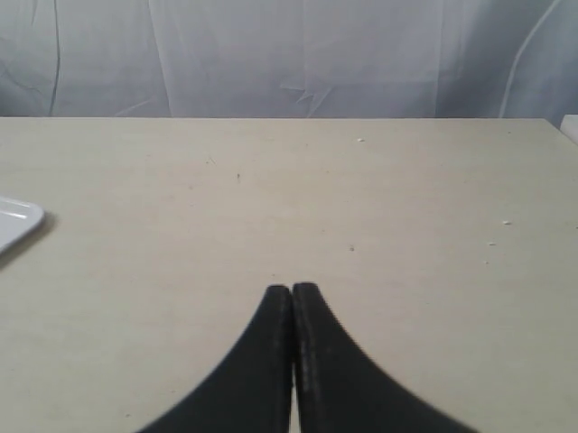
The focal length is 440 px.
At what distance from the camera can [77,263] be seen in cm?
39.6

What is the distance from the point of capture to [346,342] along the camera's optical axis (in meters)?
0.09

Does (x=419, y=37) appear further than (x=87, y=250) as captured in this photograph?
Yes

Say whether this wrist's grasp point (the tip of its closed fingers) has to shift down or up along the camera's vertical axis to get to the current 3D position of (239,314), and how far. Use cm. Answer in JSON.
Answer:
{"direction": "down", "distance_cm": 5.7}

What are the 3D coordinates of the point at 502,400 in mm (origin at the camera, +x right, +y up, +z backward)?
(136, -129, -285)

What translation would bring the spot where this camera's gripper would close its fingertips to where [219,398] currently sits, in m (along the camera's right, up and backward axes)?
(-0.012, 0.003, 0.052)

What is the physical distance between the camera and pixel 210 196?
0.49 metres

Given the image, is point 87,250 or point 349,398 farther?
point 87,250

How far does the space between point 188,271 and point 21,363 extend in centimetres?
13.4

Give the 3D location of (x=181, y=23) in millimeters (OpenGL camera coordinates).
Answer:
(-165, 269, -695)

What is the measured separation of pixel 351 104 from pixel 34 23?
1.715 feet

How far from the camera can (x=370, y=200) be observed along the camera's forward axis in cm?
47.5

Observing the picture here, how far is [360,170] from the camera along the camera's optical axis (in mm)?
529

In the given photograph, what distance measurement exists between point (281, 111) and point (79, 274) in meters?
0.46

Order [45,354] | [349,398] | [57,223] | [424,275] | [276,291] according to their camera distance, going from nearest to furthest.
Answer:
[349,398] < [276,291] < [45,354] < [424,275] < [57,223]

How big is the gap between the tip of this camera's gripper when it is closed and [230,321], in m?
0.23

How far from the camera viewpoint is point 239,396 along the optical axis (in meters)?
0.07

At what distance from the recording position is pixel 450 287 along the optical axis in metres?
0.37

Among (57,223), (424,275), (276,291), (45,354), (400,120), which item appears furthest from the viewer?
(400,120)

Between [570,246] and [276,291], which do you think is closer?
[276,291]

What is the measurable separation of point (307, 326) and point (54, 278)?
1.166 feet

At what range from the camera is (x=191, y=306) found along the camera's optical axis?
35.3 cm

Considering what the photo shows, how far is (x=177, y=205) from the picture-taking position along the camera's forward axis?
1.551 feet

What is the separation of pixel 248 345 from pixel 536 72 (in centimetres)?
77.0

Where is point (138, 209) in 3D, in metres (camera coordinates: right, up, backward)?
(-0.156, -0.013, -0.467)

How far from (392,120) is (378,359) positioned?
421 mm

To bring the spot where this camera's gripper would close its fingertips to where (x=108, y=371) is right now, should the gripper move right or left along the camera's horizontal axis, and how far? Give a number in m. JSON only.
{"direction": "left", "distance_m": 0.123}
